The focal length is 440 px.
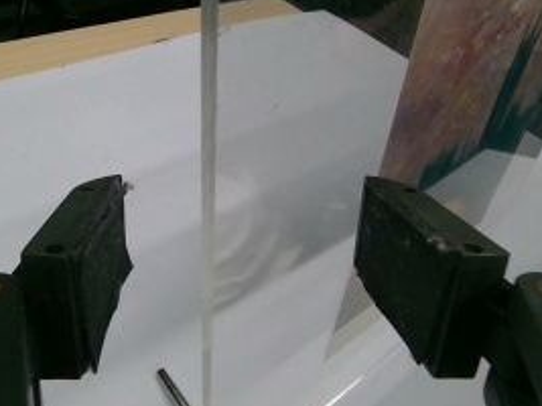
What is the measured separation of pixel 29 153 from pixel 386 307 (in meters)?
0.33

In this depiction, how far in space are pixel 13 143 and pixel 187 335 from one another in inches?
8.58

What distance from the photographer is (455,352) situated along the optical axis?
8.5cm

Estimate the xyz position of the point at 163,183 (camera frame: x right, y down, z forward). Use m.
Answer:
(-0.087, -0.015, 0.347)

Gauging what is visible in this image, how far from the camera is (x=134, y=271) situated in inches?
11.22

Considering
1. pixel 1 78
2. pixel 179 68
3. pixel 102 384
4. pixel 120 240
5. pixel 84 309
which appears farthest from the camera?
pixel 179 68

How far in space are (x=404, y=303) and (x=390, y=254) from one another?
0.01 meters

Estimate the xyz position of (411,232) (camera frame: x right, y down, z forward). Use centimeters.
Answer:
(2.7, 0.6, 9.0)

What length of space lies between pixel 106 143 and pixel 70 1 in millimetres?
797

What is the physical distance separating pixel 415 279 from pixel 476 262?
1.3 centimetres

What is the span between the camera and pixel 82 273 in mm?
71

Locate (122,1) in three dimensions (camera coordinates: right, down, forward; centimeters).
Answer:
(-36.6, -50.0, 104.8)

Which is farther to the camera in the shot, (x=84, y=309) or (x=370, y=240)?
(x=370, y=240)

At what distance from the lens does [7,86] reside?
380mm

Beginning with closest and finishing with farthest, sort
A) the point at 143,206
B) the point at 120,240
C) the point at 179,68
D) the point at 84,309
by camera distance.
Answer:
the point at 84,309, the point at 120,240, the point at 143,206, the point at 179,68

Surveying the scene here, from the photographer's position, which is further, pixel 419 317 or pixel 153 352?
pixel 153 352

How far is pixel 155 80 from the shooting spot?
1.453 ft

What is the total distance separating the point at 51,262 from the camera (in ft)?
0.22

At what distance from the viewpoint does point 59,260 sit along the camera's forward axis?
0.07 m

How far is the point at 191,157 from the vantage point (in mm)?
376

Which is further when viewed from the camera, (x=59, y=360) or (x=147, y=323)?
(x=147, y=323)

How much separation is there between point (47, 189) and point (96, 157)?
5.1 centimetres

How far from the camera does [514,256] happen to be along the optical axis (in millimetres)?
390
